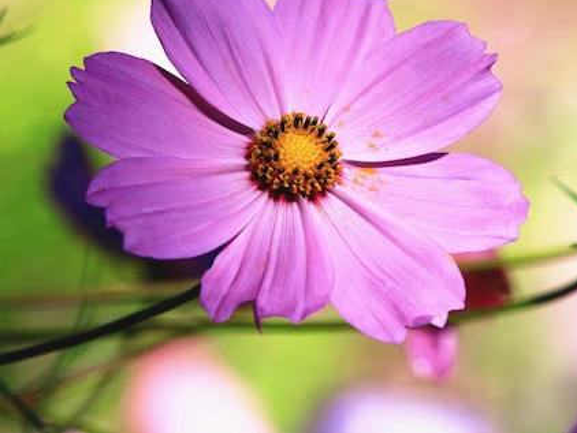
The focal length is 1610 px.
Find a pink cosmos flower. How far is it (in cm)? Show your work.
Pixel: (300, 150)
Edges: (74, 68), (517, 228)
Apparent size = sqrt((517 - 74)^2 + (228 - 68)^2) = 471 px
Real size ≈ 7.0 cm
Depth = focal length * real size / apparent size = 1610 * 7.0 / 471 = 23.9 cm
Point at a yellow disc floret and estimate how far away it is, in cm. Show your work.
Pixel: (294, 157)
Edges: (246, 156), (338, 159)
Apparent size = sqrt((338 - 246)^2 + (159 - 156)^2) = 92 px
Real size ≈ 1.4 cm
Depth = focal length * real size / apparent size = 1610 * 1.4 / 92 = 24.5 cm
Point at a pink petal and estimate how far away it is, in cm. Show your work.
Pixel: (446, 198)
Edges: (342, 175), (525, 216)
Apparent size = sqrt((525 - 342)^2 + (216 - 175)^2) = 188 px
Real size ≈ 2.8 cm
Depth = focal length * real size / apparent size = 1610 * 2.8 / 188 = 24.0 cm
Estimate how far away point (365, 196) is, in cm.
24.6
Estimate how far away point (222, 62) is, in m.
0.241
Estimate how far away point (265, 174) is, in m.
0.246
